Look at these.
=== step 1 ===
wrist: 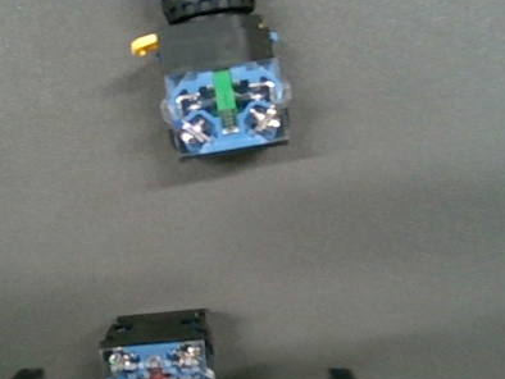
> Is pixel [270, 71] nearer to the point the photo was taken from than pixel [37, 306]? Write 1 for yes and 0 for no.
1
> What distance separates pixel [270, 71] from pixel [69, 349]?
About 4.7 inches
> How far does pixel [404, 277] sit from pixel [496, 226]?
About 1.5 inches
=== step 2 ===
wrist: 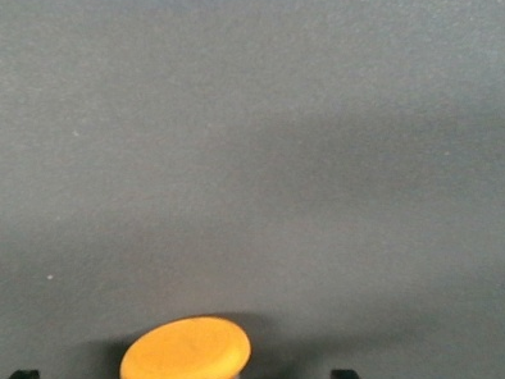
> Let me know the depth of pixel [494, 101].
About 6.2 inches
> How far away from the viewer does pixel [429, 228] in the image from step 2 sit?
About 6.4 inches
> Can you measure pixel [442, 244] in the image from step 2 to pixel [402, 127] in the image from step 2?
About 1.6 inches
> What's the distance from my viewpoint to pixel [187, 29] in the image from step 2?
About 5.8 inches
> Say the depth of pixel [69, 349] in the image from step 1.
About 6.8 inches
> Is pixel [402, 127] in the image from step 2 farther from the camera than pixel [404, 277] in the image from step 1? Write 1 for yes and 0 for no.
0
